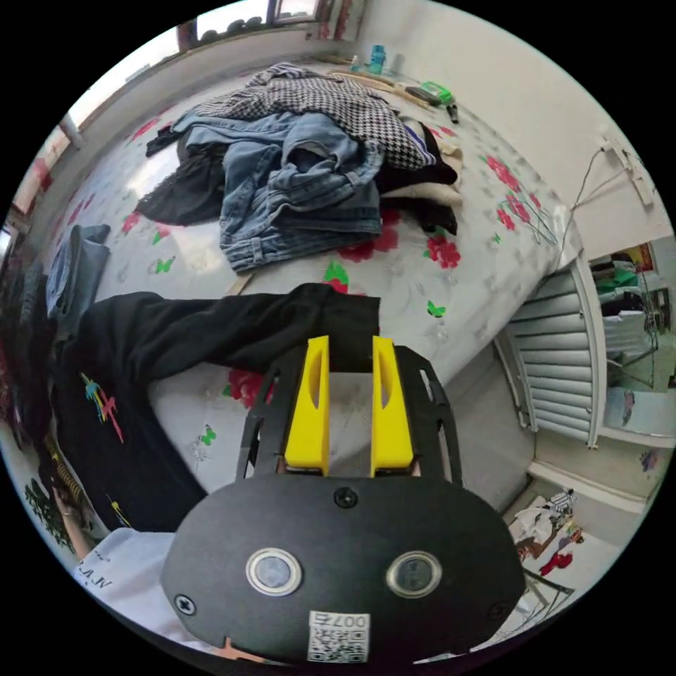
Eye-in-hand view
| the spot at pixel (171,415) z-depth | 11.8 inches |
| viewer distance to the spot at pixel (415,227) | 15.2 inches |
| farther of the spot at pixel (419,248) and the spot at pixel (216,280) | the spot at pixel (419,248) |
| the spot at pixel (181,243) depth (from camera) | 12.5 inches |
